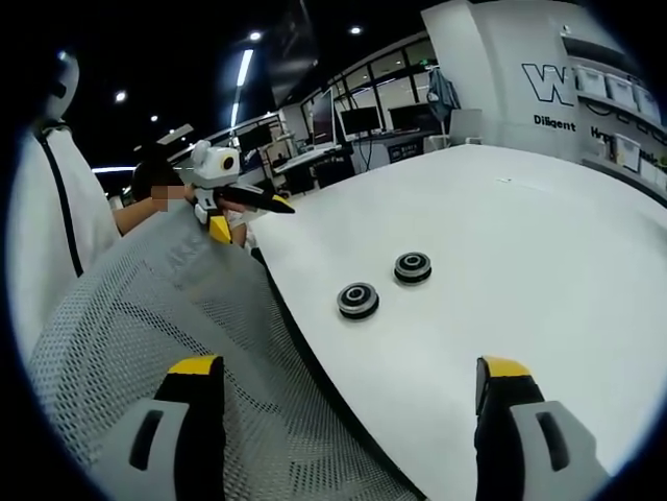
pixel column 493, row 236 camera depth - 26.9 cm
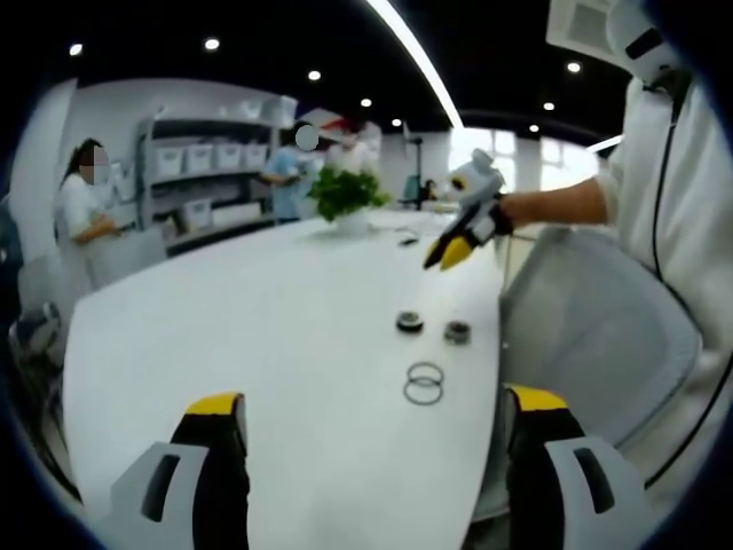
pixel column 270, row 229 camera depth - 128.5 cm
